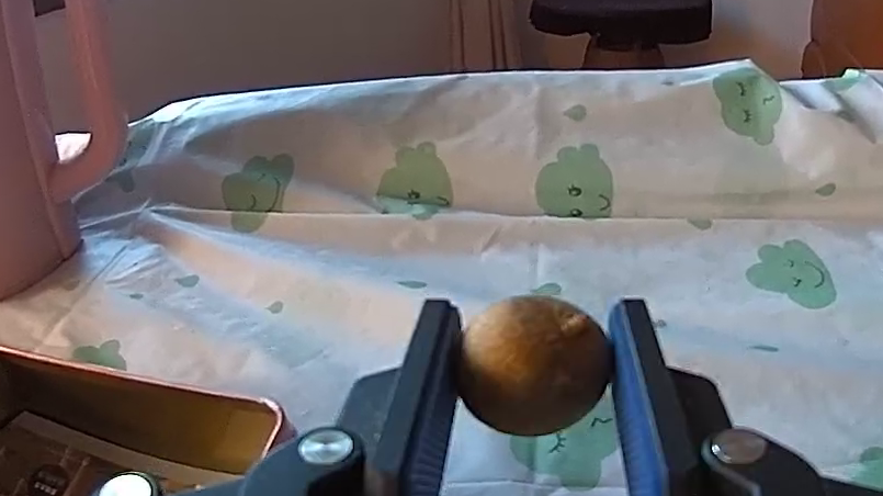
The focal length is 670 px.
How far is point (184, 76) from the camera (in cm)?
126.9
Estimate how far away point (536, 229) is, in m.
0.355
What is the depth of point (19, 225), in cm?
30.1
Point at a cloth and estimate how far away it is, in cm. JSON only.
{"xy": [835, 249], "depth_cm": 33.2}
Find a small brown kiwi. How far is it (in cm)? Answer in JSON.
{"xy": [536, 358], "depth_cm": 10.2}
